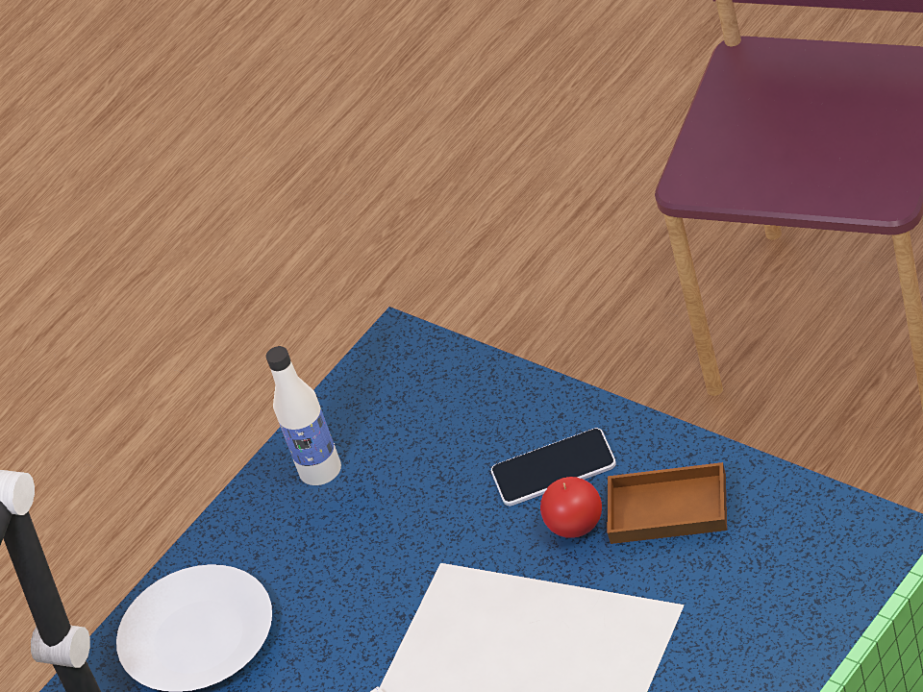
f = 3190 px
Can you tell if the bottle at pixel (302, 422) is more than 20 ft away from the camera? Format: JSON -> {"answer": false}
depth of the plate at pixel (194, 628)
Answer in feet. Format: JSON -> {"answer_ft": 13.9}
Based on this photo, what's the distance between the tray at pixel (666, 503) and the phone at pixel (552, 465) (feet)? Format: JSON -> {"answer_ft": 0.6}
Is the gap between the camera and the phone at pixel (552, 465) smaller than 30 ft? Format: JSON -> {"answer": true}
